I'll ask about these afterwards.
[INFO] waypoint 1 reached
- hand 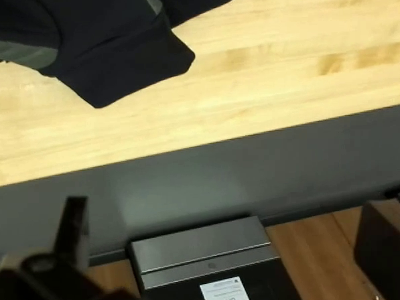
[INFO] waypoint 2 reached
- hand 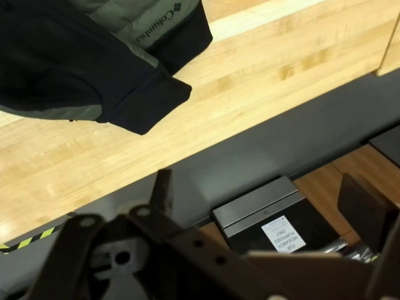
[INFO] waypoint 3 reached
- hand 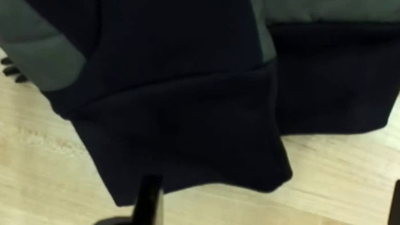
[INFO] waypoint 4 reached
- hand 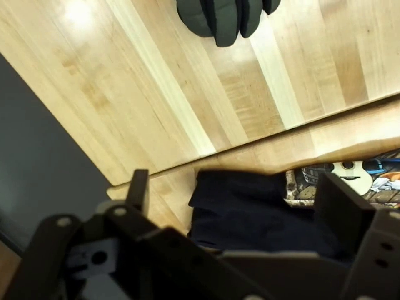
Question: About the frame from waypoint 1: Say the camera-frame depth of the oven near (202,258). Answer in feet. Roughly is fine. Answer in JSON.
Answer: {"answer_ft": 9}

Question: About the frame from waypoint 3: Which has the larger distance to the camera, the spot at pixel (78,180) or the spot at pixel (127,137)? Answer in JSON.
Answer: {"answer": "spot at pixel (78,180)"}

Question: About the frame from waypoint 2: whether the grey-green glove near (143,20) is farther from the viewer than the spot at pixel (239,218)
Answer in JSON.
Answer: {"answer": false}

